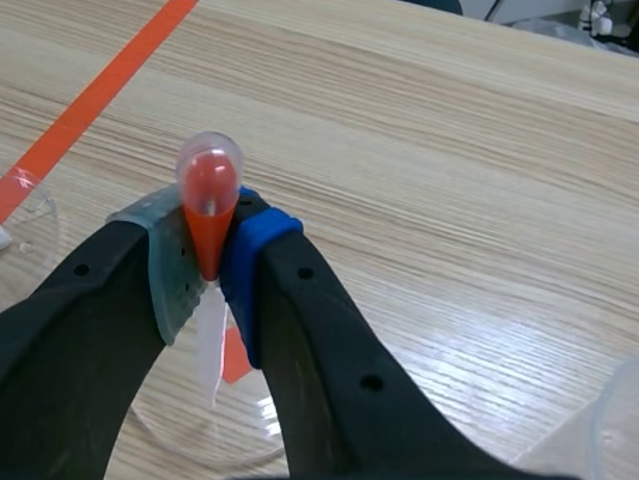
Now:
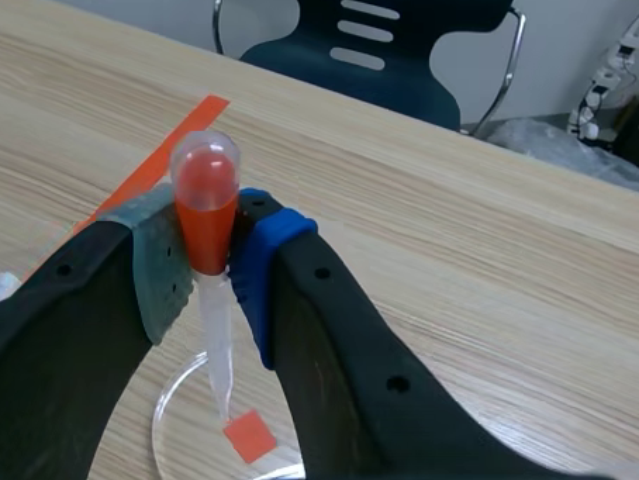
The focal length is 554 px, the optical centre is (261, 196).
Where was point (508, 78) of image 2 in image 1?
out of view
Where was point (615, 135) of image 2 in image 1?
[630, 30]
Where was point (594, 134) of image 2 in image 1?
[608, 30]
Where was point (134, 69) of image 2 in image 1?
out of view
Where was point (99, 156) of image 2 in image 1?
[53, 68]
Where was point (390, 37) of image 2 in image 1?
out of view
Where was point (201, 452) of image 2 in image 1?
[177, 375]
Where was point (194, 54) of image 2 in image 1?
out of view
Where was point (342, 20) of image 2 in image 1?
out of view
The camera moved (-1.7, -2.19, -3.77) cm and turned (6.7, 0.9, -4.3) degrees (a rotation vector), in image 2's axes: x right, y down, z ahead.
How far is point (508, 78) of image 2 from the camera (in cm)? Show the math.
In image 1: out of view, so can't triangulate
Depth by eye ≈ 84.1 cm
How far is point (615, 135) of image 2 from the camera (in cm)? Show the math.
In image 1: (630, 30)
Lens distortion: small
Corrected for the turn = (630, 30) rotated by (-6.7, -0.9, 4.3) degrees = (617, 126)
Disparity in y = 126 - 135 = -9 px, too small to triangulate
Depth by eye ≈ 151.9 cm
